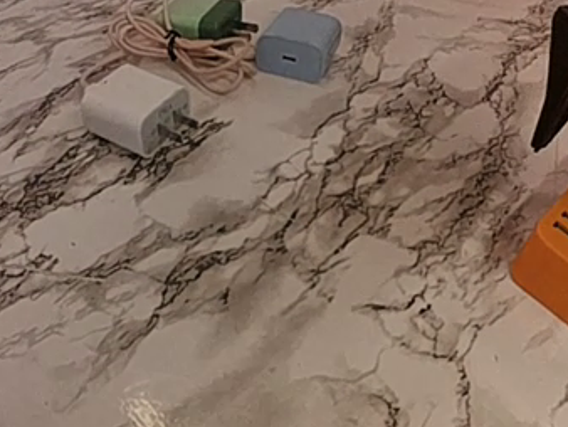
If the white charger @ x=135, y=108 were pushed to the right in the image, would it end up nearer the photo's centre?
[a] yes
[b] no

a

To tow the white charger @ x=135, y=108 farther from the blue charger @ x=298, y=44, which way should the robot drag it, right or left?
[a] right
[b] left

b

